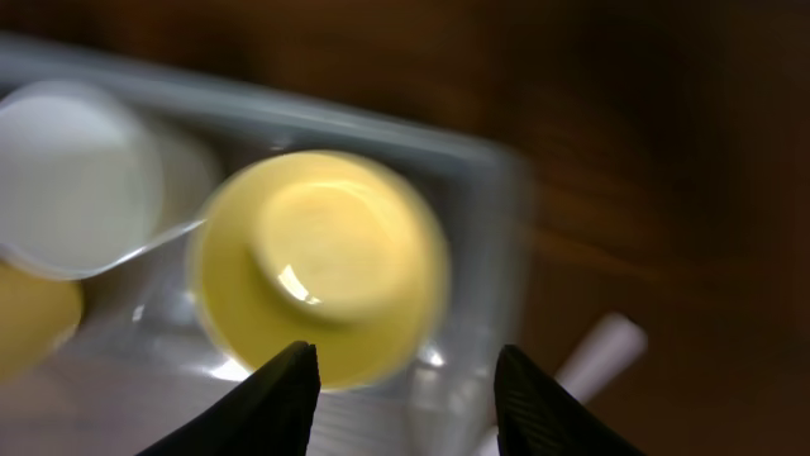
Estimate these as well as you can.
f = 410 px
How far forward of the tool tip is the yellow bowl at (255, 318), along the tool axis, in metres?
0.121 m from the fingertips.

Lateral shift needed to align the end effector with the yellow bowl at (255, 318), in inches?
Approximately 3.4 in left.

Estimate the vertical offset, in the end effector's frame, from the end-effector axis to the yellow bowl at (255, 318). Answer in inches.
Move the gripper 3.0 in down.

